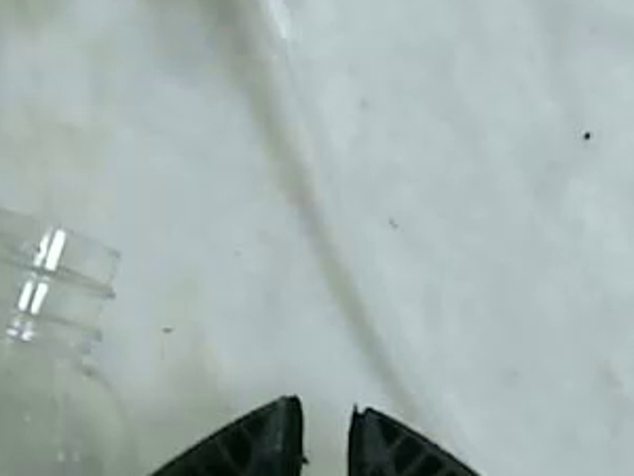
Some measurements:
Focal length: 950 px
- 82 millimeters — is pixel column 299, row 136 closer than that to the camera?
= No.
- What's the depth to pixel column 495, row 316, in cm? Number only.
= 15.7
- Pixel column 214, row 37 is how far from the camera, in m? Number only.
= 0.171
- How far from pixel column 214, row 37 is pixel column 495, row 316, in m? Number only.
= 0.069
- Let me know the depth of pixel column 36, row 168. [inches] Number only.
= 6.7
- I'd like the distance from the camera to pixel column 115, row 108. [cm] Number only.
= 17.2
